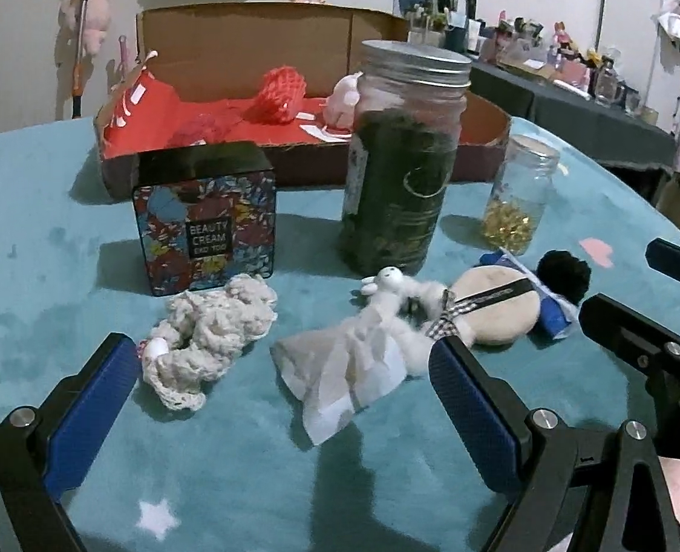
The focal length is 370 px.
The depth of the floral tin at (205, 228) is 16.9 cm.
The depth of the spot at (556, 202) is 34.3 cm.
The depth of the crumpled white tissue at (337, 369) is 14.7 cm.
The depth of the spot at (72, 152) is 30.0 cm.
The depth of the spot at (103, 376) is 8.1 cm.
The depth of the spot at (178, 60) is 38.7 cm.
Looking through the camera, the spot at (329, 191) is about 29.1 cm away.
